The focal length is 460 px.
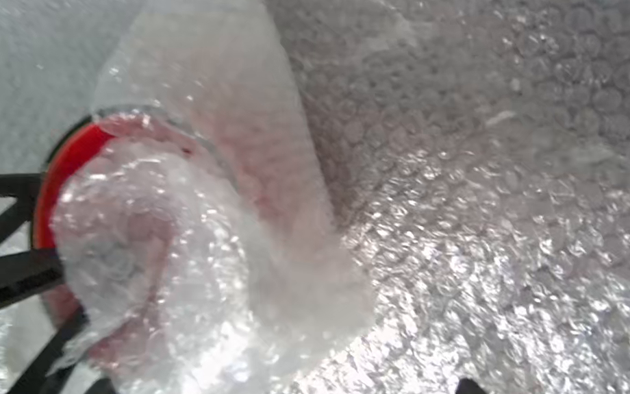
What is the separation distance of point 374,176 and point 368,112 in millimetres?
28

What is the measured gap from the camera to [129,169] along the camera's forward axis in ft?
0.430

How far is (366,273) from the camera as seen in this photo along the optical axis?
22.6 cm

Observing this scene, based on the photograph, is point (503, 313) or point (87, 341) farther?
point (503, 313)

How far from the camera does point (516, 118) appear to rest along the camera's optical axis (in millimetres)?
203

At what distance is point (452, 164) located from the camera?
0.211 m

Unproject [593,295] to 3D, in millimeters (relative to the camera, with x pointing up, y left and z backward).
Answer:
(-36, -112, -203)

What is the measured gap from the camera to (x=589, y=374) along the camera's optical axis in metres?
0.207

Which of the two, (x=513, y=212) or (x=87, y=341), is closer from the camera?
(x=87, y=341)

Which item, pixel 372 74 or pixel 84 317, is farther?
pixel 372 74

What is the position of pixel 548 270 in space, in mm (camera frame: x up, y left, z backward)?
(-27, -97, -206)

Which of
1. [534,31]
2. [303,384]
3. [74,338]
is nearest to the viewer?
[74,338]

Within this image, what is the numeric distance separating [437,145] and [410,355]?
0.295 ft

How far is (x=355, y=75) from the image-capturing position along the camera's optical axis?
218mm

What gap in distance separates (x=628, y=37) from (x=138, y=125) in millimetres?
192

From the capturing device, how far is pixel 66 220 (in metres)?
0.134

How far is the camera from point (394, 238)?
22.1cm

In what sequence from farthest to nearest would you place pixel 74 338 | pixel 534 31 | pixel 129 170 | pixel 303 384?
pixel 303 384 > pixel 534 31 > pixel 74 338 > pixel 129 170

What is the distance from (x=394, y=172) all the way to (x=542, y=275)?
0.072 meters

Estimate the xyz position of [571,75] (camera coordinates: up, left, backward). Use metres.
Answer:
(0.048, -0.106, -0.196)

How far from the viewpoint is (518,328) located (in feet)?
0.695

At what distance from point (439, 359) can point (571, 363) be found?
52mm

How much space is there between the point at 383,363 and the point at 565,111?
0.430 ft
